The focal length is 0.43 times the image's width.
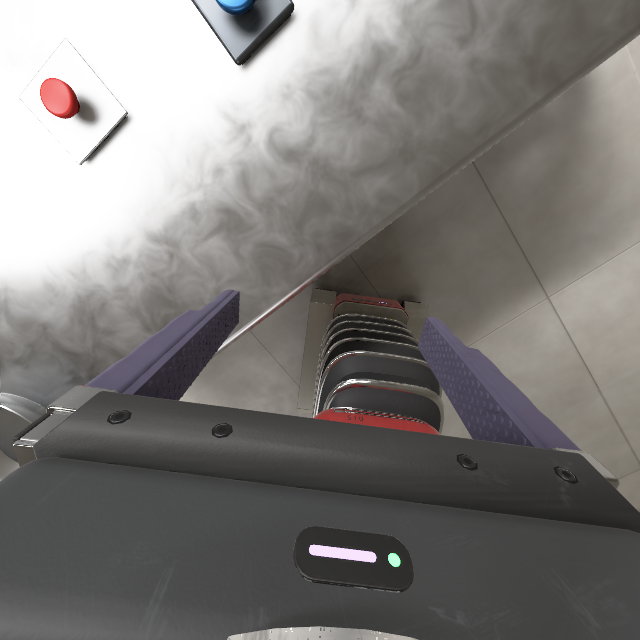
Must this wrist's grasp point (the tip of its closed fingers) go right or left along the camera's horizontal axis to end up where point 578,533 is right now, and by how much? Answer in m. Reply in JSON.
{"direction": "right", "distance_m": 0.042}

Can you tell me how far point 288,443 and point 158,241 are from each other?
0.499 m

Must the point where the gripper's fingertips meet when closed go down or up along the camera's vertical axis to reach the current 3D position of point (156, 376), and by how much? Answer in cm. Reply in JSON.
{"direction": "down", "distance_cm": 2.0}

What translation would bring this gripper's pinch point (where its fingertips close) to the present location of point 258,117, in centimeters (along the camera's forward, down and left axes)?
(20.6, -28.3, 9.4)

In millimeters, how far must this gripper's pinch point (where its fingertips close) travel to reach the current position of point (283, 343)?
1265

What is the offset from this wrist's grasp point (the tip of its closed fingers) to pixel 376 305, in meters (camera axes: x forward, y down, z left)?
(0.958, -0.057, -0.215)

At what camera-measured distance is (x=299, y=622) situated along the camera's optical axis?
39 millimetres

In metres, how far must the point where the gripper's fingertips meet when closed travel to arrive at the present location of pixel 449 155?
0.363

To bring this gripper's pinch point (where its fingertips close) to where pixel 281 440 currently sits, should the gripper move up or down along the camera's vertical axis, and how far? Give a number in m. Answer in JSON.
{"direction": "down", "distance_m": 0.028}

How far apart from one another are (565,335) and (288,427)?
5.783 feet

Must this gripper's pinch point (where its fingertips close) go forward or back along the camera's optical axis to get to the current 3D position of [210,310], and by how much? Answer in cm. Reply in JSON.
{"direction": "back", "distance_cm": 4.6}

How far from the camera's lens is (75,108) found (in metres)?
0.392

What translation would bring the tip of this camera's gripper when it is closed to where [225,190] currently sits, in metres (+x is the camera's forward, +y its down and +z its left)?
(0.237, -0.195, 0.150)

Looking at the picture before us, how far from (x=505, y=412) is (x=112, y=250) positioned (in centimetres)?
56.7

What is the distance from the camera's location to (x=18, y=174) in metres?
0.448

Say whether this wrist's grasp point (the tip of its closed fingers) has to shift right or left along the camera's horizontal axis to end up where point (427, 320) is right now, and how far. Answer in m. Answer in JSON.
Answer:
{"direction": "right", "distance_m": 0.065}

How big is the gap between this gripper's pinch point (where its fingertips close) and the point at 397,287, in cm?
120.2

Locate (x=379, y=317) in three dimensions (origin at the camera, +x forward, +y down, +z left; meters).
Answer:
(1.127, -0.010, -0.226)

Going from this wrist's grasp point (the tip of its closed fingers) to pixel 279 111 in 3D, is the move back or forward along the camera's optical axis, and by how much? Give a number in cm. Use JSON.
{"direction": "forward", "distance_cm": 20.3}

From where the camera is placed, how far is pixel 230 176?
439 millimetres
